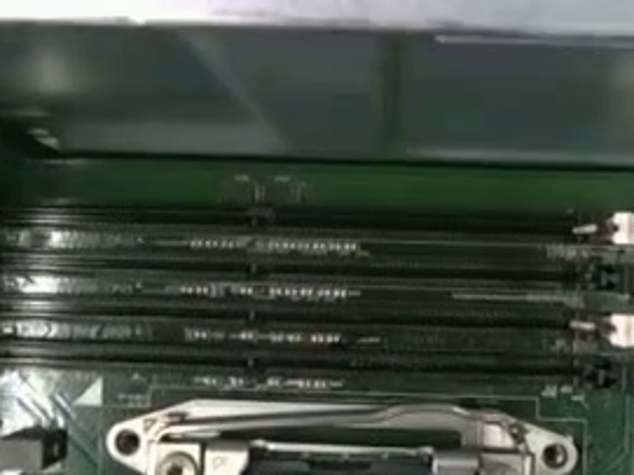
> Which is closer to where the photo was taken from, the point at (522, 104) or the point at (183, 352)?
The point at (522, 104).
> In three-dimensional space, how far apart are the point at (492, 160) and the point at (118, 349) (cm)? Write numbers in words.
Nine centimetres.
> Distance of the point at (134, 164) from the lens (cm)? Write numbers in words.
Twenty-one centimetres.
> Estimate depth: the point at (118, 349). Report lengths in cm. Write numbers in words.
Twenty-one centimetres.
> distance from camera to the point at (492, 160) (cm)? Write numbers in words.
Nineteen centimetres.
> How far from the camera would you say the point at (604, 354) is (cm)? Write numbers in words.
Nineteen centimetres.
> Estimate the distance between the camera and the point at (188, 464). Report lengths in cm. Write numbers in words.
Twenty centimetres.
